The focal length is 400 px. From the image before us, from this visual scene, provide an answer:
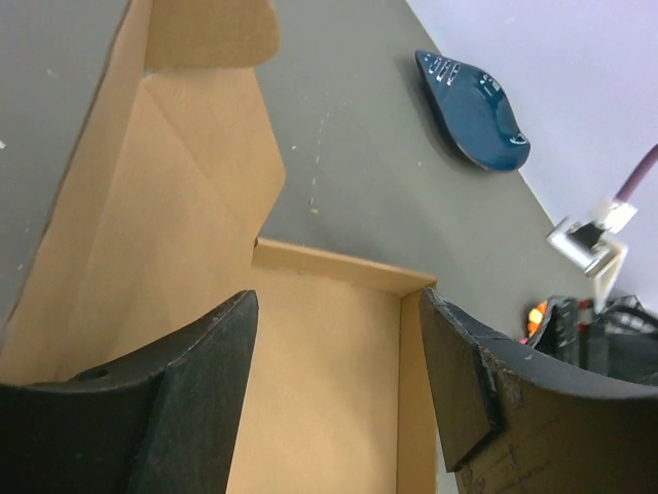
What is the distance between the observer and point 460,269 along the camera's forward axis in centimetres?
49.8

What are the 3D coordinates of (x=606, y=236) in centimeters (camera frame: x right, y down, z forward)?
(18.7, -0.8, 27.3)

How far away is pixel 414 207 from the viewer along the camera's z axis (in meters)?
0.489

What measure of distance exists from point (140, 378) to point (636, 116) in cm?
63.7

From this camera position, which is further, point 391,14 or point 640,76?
point 391,14

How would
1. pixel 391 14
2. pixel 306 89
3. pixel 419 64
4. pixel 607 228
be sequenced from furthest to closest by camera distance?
1. pixel 391 14
2. pixel 419 64
3. pixel 306 89
4. pixel 607 228

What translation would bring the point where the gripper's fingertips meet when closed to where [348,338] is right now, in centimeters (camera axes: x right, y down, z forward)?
(1.3, 7.1, 25.2)

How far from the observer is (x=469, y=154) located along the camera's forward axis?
0.521m

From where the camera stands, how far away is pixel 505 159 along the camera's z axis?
22.08 inches

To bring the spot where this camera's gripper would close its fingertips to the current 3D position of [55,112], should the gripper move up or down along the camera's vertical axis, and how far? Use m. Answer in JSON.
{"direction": "up", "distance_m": 0.132}

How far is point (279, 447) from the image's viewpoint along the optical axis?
34.5cm

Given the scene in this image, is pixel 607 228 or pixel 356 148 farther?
pixel 356 148

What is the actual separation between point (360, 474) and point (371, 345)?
0.119 metres

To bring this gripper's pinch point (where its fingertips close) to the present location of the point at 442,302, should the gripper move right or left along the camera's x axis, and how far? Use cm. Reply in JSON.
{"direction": "right", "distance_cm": 3.4}

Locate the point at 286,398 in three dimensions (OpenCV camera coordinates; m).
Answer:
(-0.043, 0.135, 0.358)

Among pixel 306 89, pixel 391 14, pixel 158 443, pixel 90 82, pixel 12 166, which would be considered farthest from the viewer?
pixel 391 14

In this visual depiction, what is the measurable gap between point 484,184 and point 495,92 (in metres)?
0.139

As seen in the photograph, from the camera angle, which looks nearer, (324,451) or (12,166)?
(12,166)

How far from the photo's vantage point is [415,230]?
0.481 metres

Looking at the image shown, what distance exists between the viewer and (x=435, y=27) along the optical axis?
0.620 metres

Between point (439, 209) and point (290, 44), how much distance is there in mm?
267

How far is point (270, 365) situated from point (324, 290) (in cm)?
9.0

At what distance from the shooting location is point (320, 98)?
0.466 m

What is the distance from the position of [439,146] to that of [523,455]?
1.680 ft

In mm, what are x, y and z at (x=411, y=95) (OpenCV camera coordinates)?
(104, -205, 539)

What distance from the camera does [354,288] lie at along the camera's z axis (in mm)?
420

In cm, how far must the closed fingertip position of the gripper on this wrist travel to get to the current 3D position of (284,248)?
18.5
